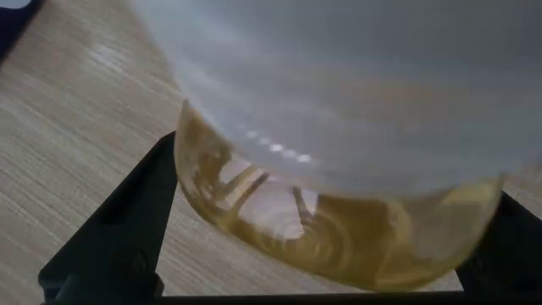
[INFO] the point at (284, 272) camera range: 17 centimetres
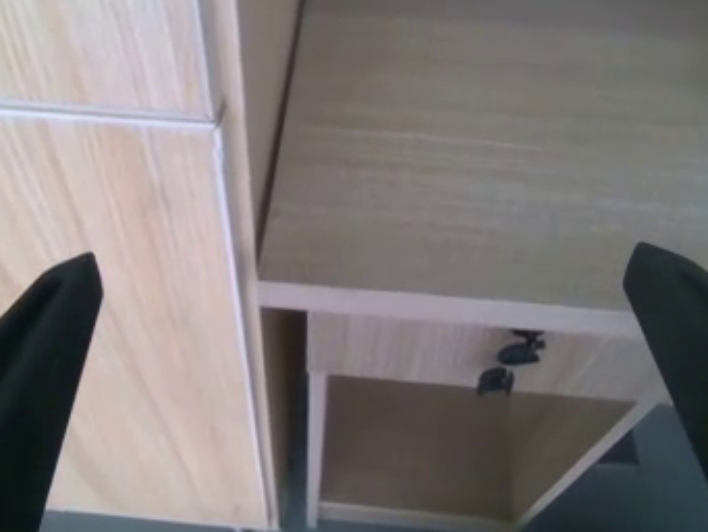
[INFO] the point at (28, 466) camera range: 9 centimetres
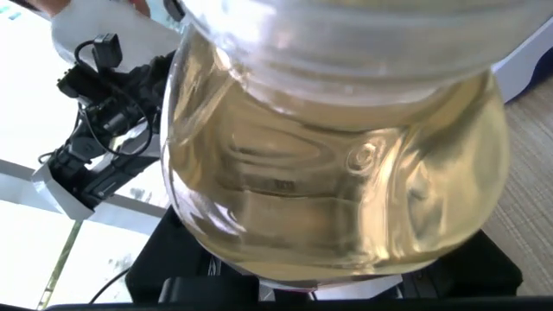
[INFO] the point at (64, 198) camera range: 51 centimetres
